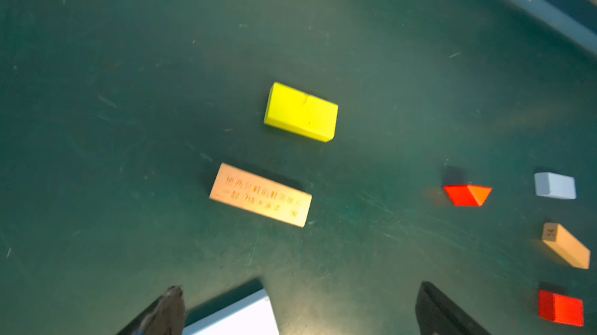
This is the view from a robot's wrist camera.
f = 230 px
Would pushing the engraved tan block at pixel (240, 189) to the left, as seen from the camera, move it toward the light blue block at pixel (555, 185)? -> No.
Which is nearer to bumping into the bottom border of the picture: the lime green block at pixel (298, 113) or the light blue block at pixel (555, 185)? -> The light blue block.
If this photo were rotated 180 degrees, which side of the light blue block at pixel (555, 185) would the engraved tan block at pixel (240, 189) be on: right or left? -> Right.
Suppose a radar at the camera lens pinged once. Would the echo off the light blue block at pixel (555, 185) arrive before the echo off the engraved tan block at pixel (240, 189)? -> No.
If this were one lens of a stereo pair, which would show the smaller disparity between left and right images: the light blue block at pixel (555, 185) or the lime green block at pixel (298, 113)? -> The light blue block.
